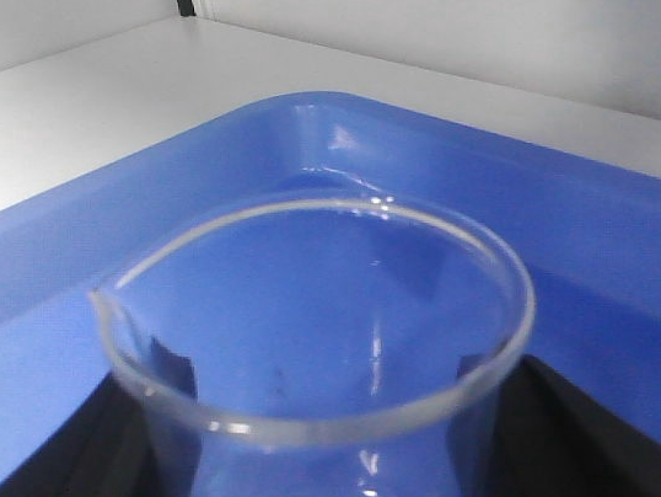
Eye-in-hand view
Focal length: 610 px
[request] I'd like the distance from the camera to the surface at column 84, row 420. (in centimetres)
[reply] 8.4
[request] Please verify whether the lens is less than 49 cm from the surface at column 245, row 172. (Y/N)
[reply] Y
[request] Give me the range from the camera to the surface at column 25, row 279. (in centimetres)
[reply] 21.3
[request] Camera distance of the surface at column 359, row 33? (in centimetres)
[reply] 39.7
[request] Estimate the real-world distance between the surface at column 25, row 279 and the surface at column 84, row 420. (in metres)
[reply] 0.149
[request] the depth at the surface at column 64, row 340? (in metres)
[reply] 0.218
